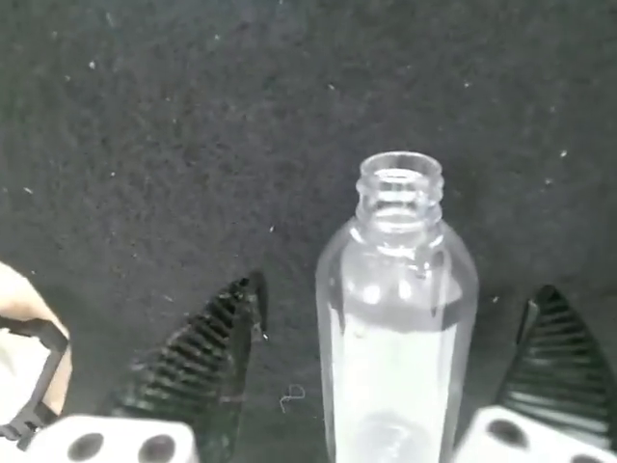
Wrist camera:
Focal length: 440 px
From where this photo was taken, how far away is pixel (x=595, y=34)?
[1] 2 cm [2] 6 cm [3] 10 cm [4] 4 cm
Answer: 3
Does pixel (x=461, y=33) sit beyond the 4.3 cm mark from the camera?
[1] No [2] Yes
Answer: 2
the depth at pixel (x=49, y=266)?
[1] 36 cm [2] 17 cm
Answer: 2
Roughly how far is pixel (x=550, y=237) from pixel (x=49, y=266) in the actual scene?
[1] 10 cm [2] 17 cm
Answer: 2
